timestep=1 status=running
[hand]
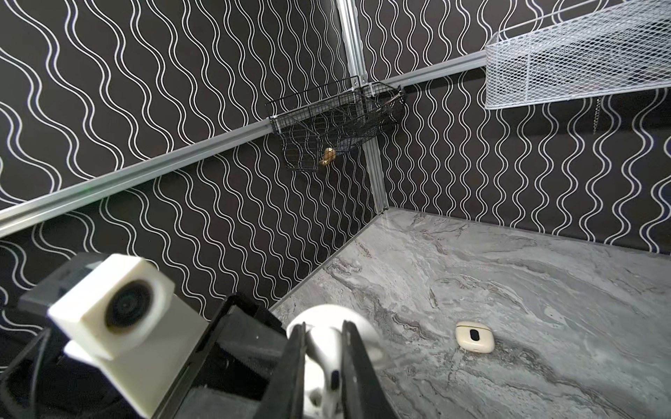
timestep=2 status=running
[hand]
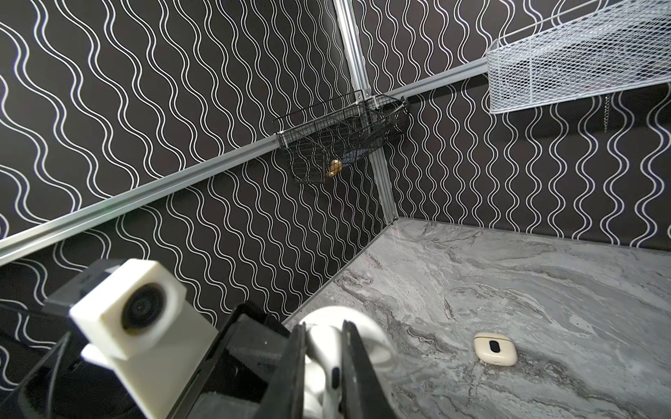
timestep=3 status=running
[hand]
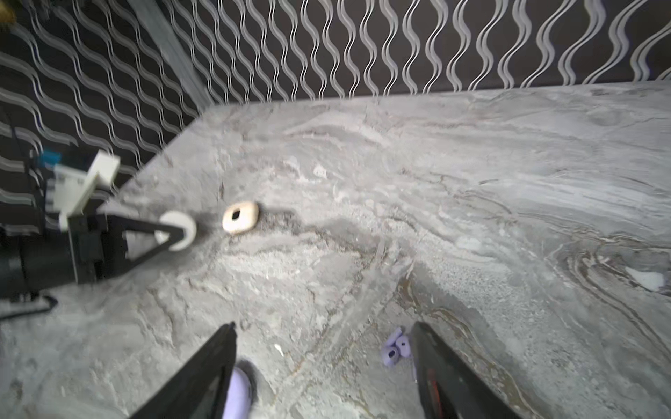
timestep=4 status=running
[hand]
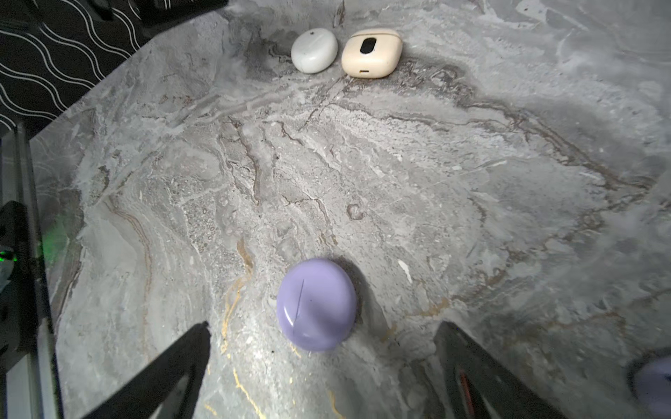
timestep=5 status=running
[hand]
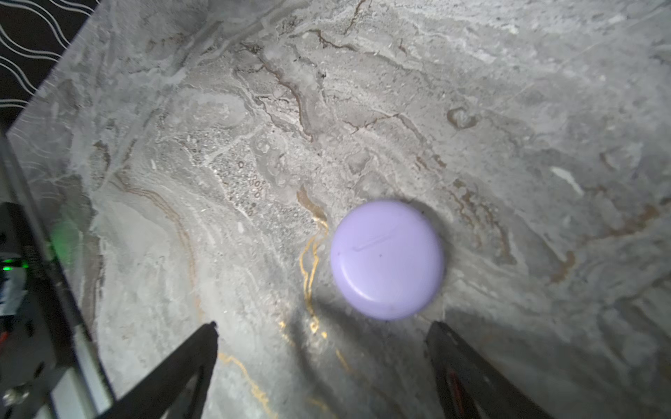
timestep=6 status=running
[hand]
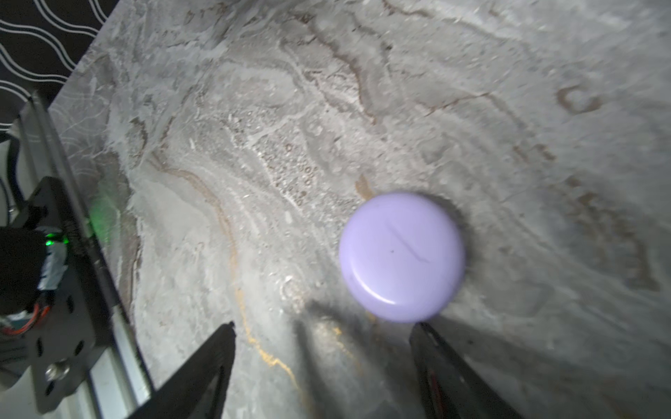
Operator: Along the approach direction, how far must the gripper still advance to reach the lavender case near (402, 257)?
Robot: 0.011 metres
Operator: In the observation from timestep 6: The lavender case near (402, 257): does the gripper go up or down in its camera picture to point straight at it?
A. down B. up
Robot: B
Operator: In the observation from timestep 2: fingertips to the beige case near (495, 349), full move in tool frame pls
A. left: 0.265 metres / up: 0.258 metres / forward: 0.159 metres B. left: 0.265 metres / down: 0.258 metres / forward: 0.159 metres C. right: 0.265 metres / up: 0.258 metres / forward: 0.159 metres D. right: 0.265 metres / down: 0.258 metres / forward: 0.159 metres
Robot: D
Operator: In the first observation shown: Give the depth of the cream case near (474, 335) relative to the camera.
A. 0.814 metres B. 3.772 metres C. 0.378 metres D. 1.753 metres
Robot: C
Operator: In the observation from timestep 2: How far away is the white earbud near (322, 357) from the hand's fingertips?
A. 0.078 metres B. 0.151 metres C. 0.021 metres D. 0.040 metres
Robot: C
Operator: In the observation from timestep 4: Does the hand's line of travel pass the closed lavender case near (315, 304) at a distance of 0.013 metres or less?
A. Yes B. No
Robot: B
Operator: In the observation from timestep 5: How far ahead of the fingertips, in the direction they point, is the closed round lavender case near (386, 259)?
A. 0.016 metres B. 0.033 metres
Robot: A
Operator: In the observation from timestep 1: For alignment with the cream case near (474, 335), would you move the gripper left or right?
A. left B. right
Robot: B
